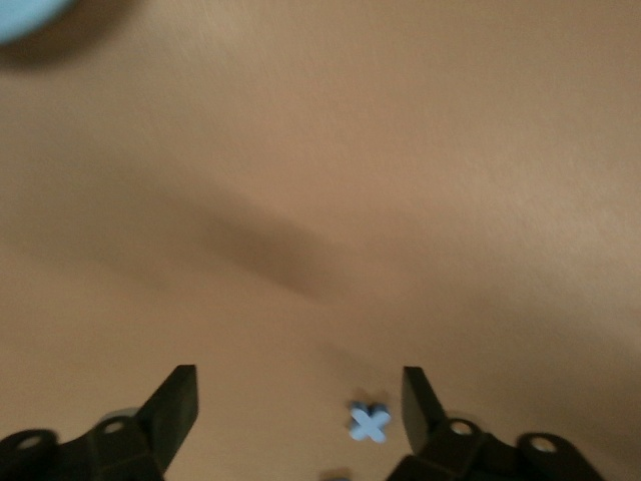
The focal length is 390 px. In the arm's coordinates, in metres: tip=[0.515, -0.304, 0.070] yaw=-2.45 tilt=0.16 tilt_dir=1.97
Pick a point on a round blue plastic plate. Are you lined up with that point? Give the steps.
Round blue plastic plate: pixel (23, 17)
Going straight down, the gripper lands at: (312, 315)
Gap right in the picture ≈ -0.127 m
Gap up in the picture ≈ 0.162 m
Picture right, in the arm's axes = (cos(yaw), sin(yaw)) = (cos(-2.45), sin(-2.45)) = (-0.770, -0.638)
Picture up, in the arm's axes = (-sin(yaw), cos(yaw)) = (0.638, -0.770)
Move = gap right × picture right + gap up × picture up = -0.127 × (-0.770, -0.638) + 0.162 × (0.638, -0.770) = (0.201, -0.044) m
Goal = tip + move = (0.515, -0.304) + (0.201, -0.044) = (0.716, -0.348) m
Length of the move = √(0.201² + (-0.044)²) = 0.206 m
Lined up (within 0.02 m)? 0.206 ≥ 0.02, so no
